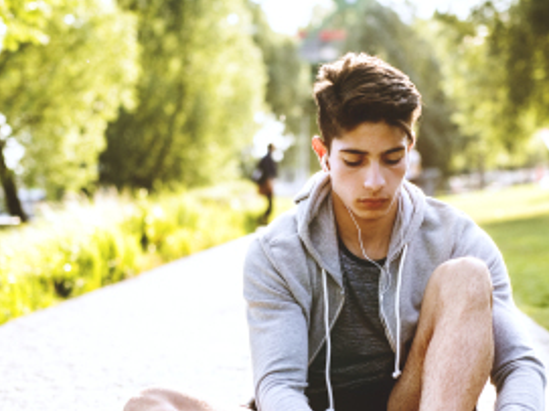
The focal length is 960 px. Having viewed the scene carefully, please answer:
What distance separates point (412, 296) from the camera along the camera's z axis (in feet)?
9.70

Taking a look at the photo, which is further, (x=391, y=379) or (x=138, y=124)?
(x=138, y=124)

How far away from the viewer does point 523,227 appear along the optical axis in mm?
17385

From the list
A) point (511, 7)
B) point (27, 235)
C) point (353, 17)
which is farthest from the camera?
point (353, 17)

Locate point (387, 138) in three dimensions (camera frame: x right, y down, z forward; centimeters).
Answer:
(33, -19, 278)

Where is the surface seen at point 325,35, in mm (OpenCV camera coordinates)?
(1720, -5757, 32605)

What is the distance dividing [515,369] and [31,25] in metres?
11.0

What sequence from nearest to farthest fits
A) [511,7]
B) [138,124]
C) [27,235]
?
[27,235] → [511,7] → [138,124]

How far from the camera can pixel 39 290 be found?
31.8 feet

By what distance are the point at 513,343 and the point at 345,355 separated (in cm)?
51

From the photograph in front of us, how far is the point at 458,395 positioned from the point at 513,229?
15028 mm

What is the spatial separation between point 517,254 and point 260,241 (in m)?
10.1

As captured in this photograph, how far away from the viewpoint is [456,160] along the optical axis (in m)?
51.9

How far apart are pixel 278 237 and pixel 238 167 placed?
36.4 metres

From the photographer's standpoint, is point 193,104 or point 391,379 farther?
point 193,104

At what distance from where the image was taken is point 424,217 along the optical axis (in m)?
3.06

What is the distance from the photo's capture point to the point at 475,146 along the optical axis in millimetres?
50780

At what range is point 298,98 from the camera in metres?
45.7

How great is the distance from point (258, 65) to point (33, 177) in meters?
11.7

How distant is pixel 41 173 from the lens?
975 inches

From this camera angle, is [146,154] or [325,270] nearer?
[325,270]

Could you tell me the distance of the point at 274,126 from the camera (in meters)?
43.1

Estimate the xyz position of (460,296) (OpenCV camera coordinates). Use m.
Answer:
(0.52, 0.26, 2.67)
